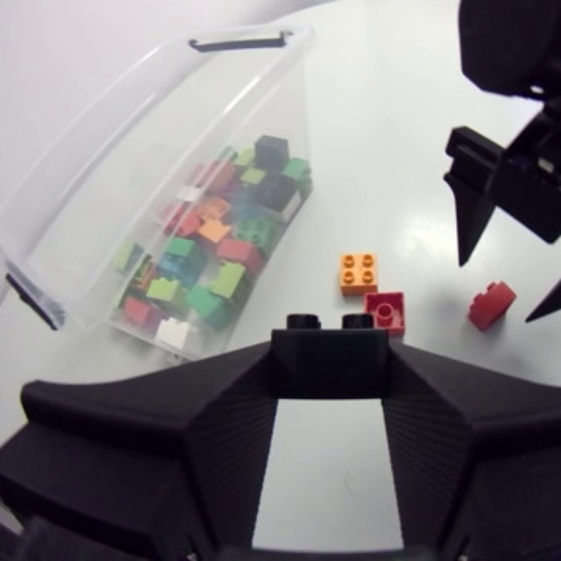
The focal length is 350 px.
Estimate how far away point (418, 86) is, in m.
0.47
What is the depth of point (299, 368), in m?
0.09
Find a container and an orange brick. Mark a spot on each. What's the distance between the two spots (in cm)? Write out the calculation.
Container: pixel (144, 220), depth ~ 15.5 cm
Orange brick: pixel (359, 264), depth ~ 30.3 cm
Gap across the image ~ 11.9 cm
Depth gap = 30.3 - 15.5 = 14.8 cm
Distance = sqrt(gap across the image**2 + depth gap**2) = sqrt(11.9**2 + 14.8**2) = 19.0 cm
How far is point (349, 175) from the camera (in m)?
0.39
